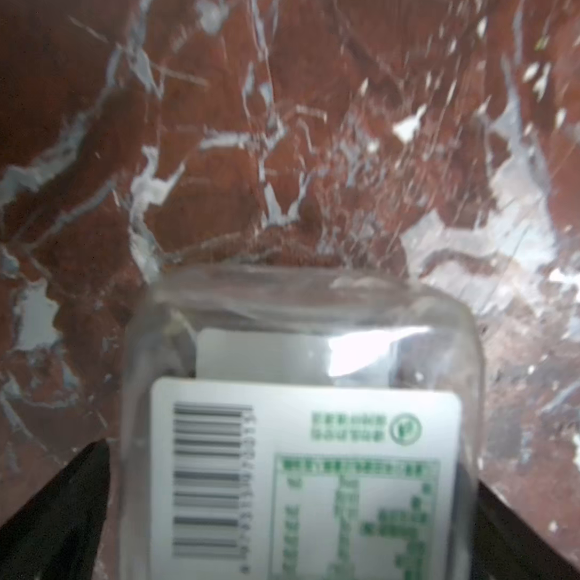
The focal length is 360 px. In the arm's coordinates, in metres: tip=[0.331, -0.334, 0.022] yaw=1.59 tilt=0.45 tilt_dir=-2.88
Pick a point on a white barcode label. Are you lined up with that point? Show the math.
White barcode label: at (300, 440)
Going straight down, the gripper lands at: (259, 467)
Gap right in the image ≈ 0.010 m
Gap up in the image ≈ 0.024 m
Image right, in the arm's axes = (cos(yaw), sin(yaw)) = (cos(1.59), sin(1.59)) = (-0.019, 1.000)
Image up, in the arm's axes = (-sin(yaw), cos(yaw)) = (-1.000, -0.019)
Move = gap right × image right + gap up × image up = 0.010 × (-0.019, 1.000) + 0.024 × (-1.000, -0.019) = (-0.024, 0.010) m
Target = tip + move = (0.331, -0.334) + (-0.024, 0.010) = (0.307, -0.324) m
Length of the move = √((-0.024)² + 0.010²) = 0.026 m
Lined up (within 0.02 m)? 0.026 ≥ 0.02, so no
